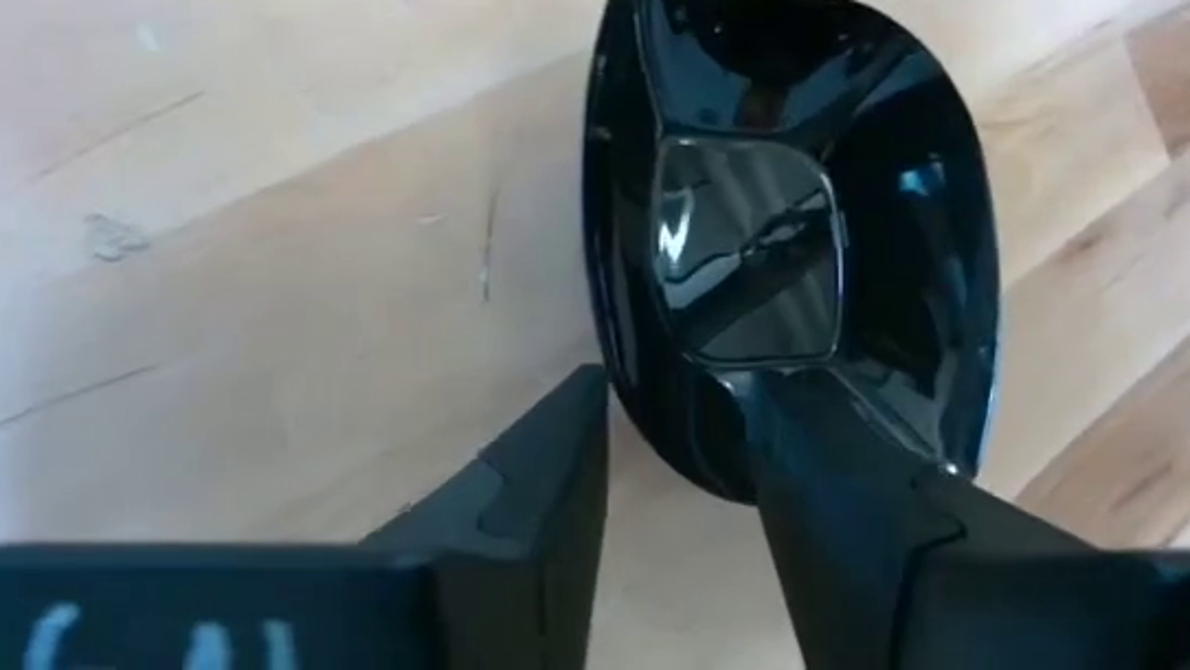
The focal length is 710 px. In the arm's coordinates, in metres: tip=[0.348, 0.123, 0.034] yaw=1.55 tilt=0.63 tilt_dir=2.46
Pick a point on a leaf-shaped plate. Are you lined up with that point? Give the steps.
Leaf-shaped plate: at (800, 229)
Where the gripper would land, going straight down: (691, 404)
Offset right in the image ≈ 0.012 m
Offset up in the image ≈ 0.026 m
Image right, in the arm's axes = (cos(yaw), sin(yaw)) = (cos(1.55), sin(1.55)) = (0.021, 1.000)
Image up, in the arm's axes = (-sin(yaw), cos(yaw)) = (-1.000, 0.021)
Move = offset right × image right + offset up × image up = 0.012 × (0.021, 1.000) + 0.026 × (-1.000, 0.021) = (-0.026, 0.013) m
Goal = tip + move = (0.348, 0.123) + (-0.026, 0.013) = (0.322, 0.136) m
Length of the move = √((-0.026)² + 0.013²) = 0.029 m
Lined up (within 0.02 m)? 0.029 ≥ 0.02, so no
